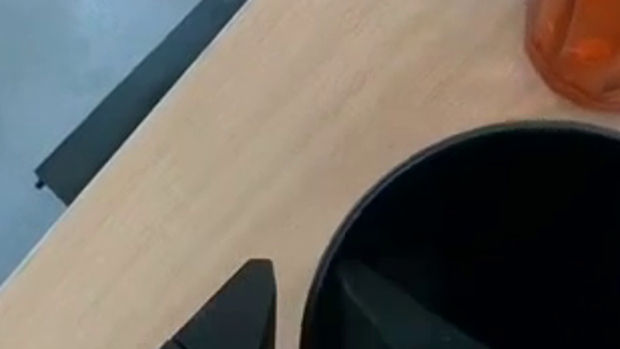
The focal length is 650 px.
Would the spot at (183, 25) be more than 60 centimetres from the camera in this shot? yep
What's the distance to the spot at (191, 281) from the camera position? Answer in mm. 231 millimetres
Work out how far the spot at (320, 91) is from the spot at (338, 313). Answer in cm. 15.5 centimetres
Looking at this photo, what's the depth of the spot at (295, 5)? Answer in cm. 25.3 centimetres
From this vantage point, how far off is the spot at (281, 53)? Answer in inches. 9.8 inches
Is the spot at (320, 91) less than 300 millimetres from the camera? yep
